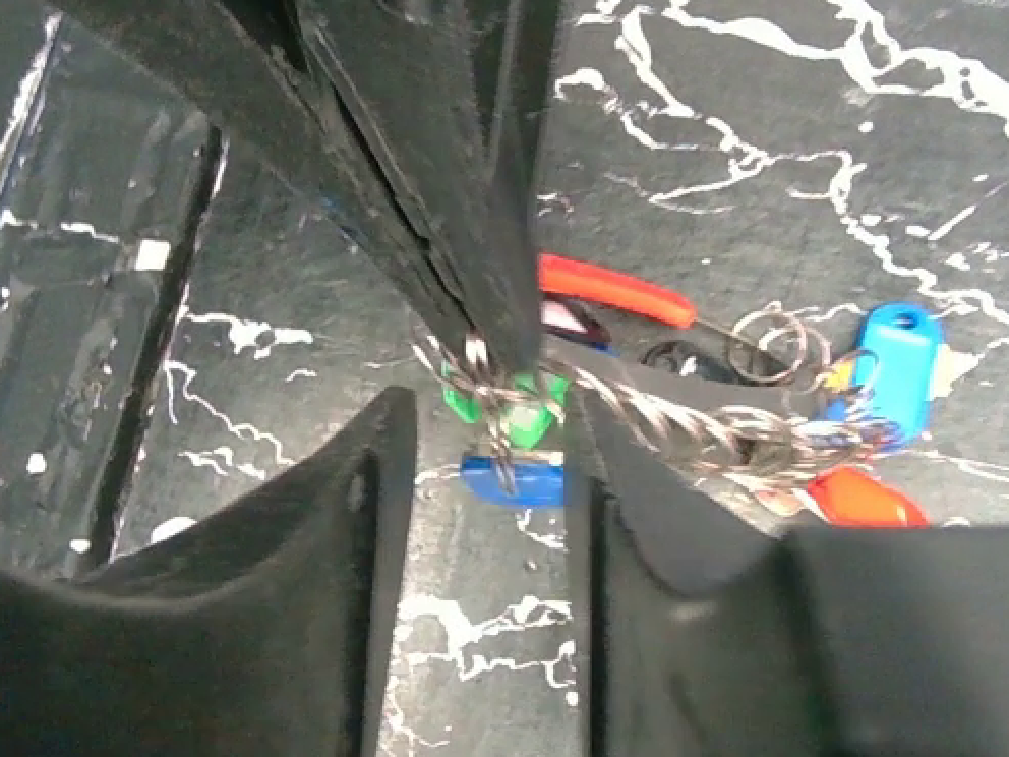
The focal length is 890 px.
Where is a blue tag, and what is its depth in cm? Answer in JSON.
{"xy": [900, 334], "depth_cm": 26.3}
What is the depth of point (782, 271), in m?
0.28
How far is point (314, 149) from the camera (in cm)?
12.1
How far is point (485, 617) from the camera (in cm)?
25.7
